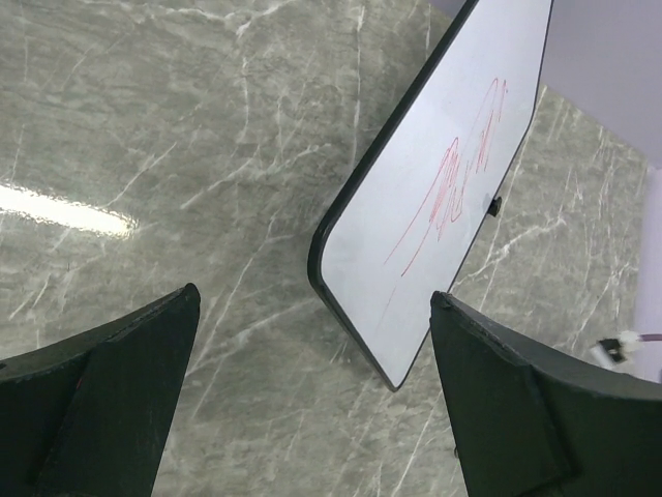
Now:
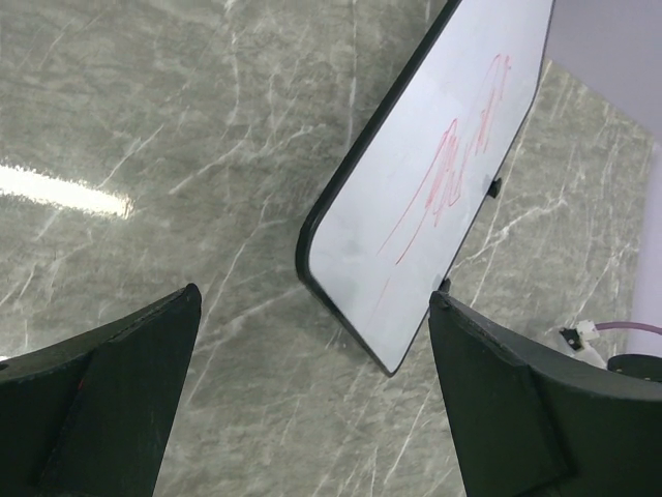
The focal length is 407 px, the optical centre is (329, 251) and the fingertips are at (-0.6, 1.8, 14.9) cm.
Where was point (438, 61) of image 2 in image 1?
[438, 86]
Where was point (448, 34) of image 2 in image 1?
[448, 59]
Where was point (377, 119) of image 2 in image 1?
[382, 137]
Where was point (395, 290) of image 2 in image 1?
[400, 302]
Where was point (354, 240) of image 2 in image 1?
[362, 250]
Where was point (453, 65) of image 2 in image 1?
[453, 88]
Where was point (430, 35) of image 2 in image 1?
[432, 60]
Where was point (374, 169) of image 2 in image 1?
[381, 183]
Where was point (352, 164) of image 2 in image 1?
[361, 176]
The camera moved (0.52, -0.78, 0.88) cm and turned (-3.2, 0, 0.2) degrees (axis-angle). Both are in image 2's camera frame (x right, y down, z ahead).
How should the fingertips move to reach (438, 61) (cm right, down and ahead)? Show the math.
In image 1: (438, 86)
Lens distortion: small
With the camera's turn undone = (438, 86) rotated by (3.2, 0, -0.2) degrees = (440, 58)
Disparity in y = 58 - 61 = -3 px, too small to triangulate
Depth ~ 22.9 cm
Right of the camera = (x - centre x) * depth / focal length = (438 - 329) * 22.9 / 407 = 6.1 cm
Down from the camera = (y - centre y) * depth / focal length = (61 - 251) * 22.9 / 407 = -10.7 cm
From the fingertips = (right, down, depth) - fingertips = (6.1, -10.7, 22.9) - (-0.6, 1.8, 14.9) = (6.7, -12.5, 8.0) cm
Would closing now pinch that exact spot? no
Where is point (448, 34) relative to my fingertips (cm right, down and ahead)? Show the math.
In image 1: (448, 59)
Lens distortion: small
With the camera's turn undone = (448, 59) rotated by (3.2, 0, -0.2) degrees = (451, 30)
Disparity in y = 30 - 34 = -4 px, too small to triangulate
Depth ~ 22.6 cm
Right of the camera ~ 6.7 cm
Down from the camera ~ -12.2 cm
From the fingertips = (right, down, depth) - fingertips = (6.7, -12.2, 22.6) - (-0.6, 1.8, 14.9) = (7.3, -14.0, 7.7) cm
Would closing now pinch that exact spot? no
